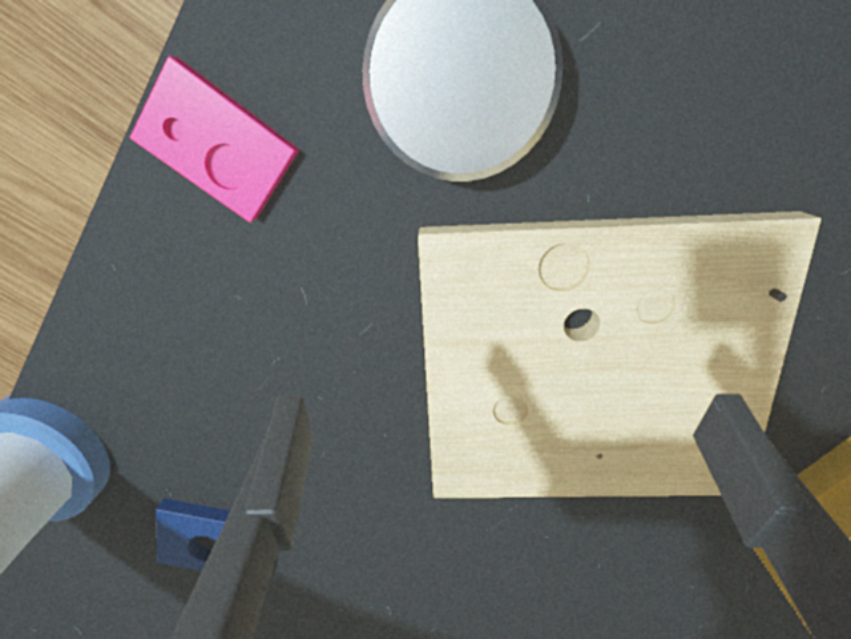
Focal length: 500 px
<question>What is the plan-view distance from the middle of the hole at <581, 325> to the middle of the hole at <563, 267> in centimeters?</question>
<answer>~3.5 centimetres</answer>
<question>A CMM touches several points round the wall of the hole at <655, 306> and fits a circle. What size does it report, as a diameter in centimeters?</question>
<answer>~2.0 centimetres</answer>
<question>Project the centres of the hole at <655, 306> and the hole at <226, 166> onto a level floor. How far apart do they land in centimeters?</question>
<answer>~23.4 centimetres</answer>
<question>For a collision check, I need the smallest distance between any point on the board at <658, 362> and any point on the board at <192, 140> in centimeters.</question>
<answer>~7.4 centimetres</answer>
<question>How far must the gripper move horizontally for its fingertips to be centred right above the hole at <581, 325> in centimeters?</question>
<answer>~6.7 centimetres</answer>
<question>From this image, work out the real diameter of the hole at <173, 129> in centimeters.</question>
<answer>~1.1 centimetres</answer>
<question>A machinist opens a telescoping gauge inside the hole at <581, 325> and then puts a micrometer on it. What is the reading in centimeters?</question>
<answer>~2.0 centimetres</answer>
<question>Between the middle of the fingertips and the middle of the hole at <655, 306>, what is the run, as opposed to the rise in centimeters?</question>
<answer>~9.8 centimetres</answer>
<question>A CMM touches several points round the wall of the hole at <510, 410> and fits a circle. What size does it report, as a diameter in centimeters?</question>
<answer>~2.1 centimetres</answer>
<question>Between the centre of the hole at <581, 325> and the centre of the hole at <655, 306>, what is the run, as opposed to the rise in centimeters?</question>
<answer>~3.9 centimetres</answer>
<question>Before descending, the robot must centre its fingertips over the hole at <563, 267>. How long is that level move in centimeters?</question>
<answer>~4.4 centimetres</answer>
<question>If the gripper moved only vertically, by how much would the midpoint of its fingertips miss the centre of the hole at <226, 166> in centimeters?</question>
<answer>~13.7 centimetres</answer>
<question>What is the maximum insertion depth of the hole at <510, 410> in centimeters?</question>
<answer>~0.4 centimetres</answer>
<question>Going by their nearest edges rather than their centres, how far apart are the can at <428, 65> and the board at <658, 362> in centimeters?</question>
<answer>~2.8 centimetres</answer>
